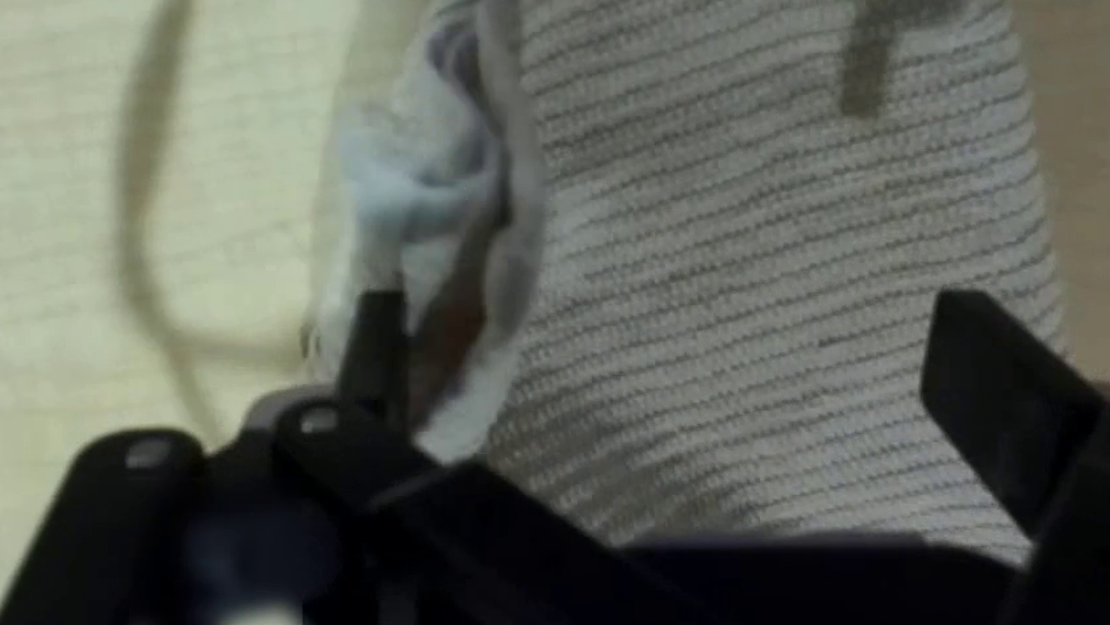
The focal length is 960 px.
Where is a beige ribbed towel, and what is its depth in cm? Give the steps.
Location: (693, 157)
Edges: (343, 159), (1040, 183)
Span in the image = √((1040 − 343)² + (183 − 159)²) = 697 px
True span ≈ 15.0 cm
Depth = focal length × true span ÷ span in the image = 960 × 15.0 ÷ 697 = 20.7 cm
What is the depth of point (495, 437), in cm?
21.8
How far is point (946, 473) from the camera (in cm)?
22.4
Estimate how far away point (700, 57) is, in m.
0.199
